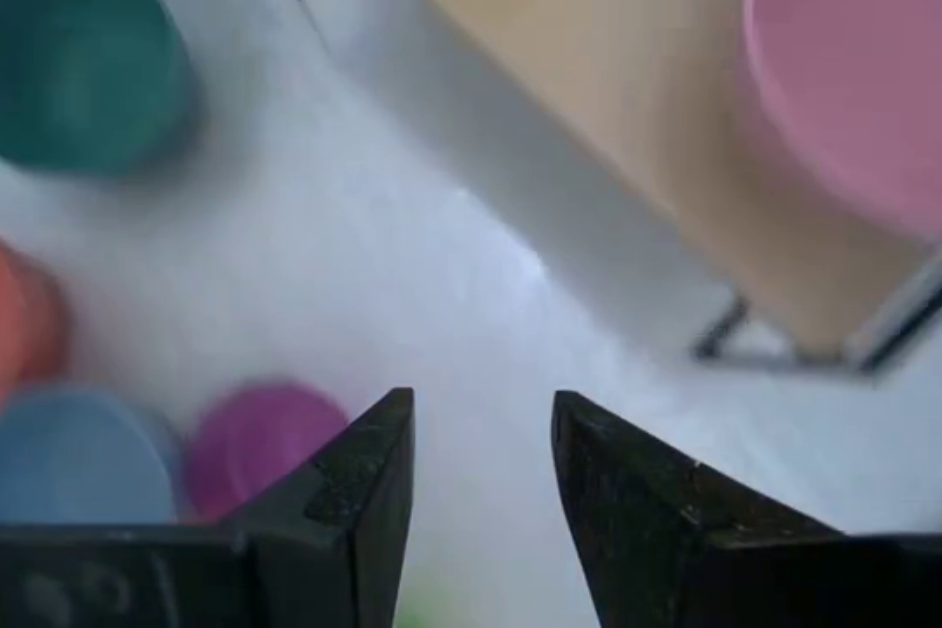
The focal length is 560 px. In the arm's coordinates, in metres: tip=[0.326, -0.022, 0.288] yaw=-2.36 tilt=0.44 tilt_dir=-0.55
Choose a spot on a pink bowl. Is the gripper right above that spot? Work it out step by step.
Pink bowl: at (866, 67)
Spot straight below the gripper: (490, 371)
Gap right in the image: about 0.147 m
Gap up in the image: about 0.124 m
Image right, in the arm's axes = (cos(yaw), sin(yaw)) = (cos(-2.36), sin(-2.36)) = (-0.710, -0.704)
Image up, in the arm's axes = (-sin(yaw), cos(yaw)) = (0.704, -0.710)
Move = gap right * image right + gap up * image up = 0.147 * (-0.710, -0.704) + 0.124 * (0.704, -0.710) = (-0.017, -0.192) m
New position = tip + move = (0.326, -0.022) + (-0.017, -0.192) = (0.309, -0.214) m
Distance to move = sqrt((-0.017)^2 + (-0.192)^2) = 0.193 m
Lined up (within 0.02 m)? 0.193 >= 0.02, so no
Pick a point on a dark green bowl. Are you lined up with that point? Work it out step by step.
Dark green bowl: at (74, 75)
Spot straight below the gripper: (490, 371)
Gap right in the image: about -0.296 m
Gap up in the image: about 0.208 m
Image right, in the arm's axes = (cos(yaw), sin(yaw)) = (cos(-2.36), sin(-2.36)) = (-0.710, -0.704)
Image up, in the arm's axes = (-sin(yaw), cos(yaw)) = (0.704, -0.710)
Move = gap right * image right + gap up * image up = -0.296 * (-0.710, -0.704) + 0.208 * (0.704, -0.710) = (0.357, 0.061) m
New position = tip + move = (0.326, -0.022) + (0.357, 0.061) = (0.683, 0.039) m
Distance to move = sqrt(0.357^2 + 0.061^2) = 0.362 m
Lined up (within 0.02 m)? 0.362 >= 0.02, so no
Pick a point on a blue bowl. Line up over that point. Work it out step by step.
Blue bowl: at (70, 461)
Spot straight below the gripper: (490, 371)
Gap right in the image: about -0.296 m
Gap up in the image: about -0.067 m
Image right, in the arm's axes = (cos(yaw), sin(yaw)) = (cos(-2.36), sin(-2.36)) = (-0.710, -0.704)
Image up, in the arm's axes = (-sin(yaw), cos(yaw)) = (0.704, -0.710)
Move = gap right * image right + gap up * image up = -0.296 * (-0.710, -0.704) + (-0.067) * (0.704, -0.710) = (0.163, 0.256) m
New position = tip + move = (0.326, -0.022) + (0.163, 0.256) = (0.489, 0.234) m
Distance to move = sqrt(0.163^2 + 0.256^2) = 0.303 m
Already lined up (within 0.02 m)? 0.303 >= 0.02, so no
